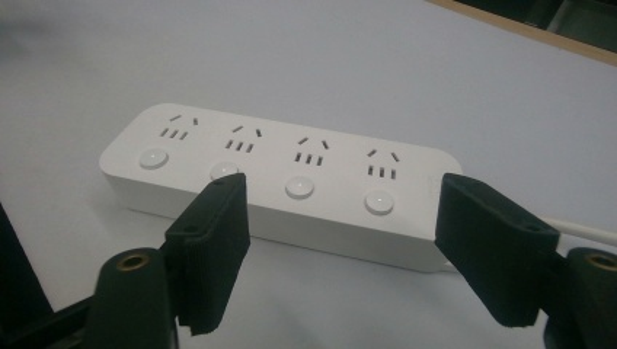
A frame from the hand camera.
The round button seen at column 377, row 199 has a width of 14 mm.
